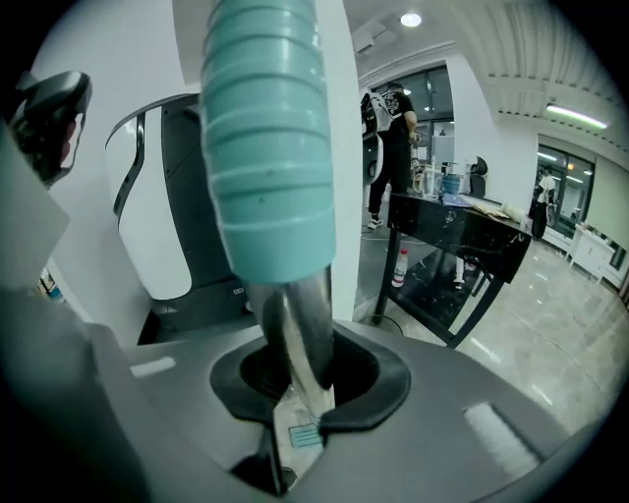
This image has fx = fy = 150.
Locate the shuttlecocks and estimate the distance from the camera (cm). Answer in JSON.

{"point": null, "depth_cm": null}

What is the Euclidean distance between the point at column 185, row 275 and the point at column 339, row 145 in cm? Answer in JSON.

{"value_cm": 66.9}

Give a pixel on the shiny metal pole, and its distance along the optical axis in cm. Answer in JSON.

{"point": [295, 324], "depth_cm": 6.5}

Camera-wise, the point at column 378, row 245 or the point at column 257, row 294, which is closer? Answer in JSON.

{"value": "point at column 257, row 294"}

